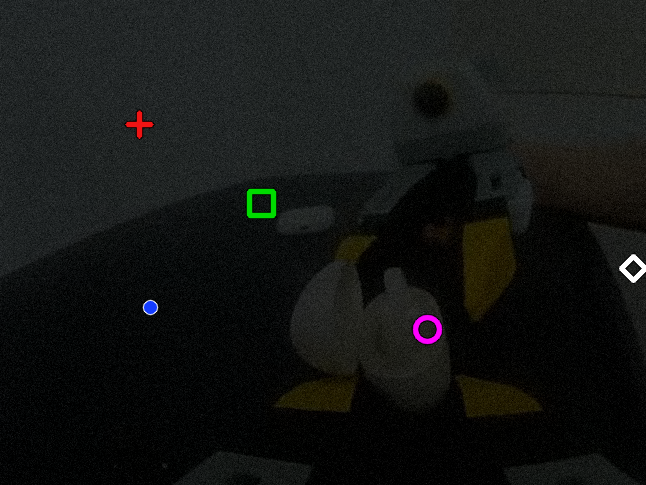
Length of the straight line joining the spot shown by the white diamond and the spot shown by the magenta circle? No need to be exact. 671 millimeters
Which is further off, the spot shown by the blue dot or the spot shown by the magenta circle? the spot shown by the blue dot
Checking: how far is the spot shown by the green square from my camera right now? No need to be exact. 531 millimeters
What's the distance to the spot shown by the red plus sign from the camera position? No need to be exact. 588 millimeters
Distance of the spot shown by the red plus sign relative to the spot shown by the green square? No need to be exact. 322 millimeters
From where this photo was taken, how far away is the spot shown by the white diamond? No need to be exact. 476 millimeters
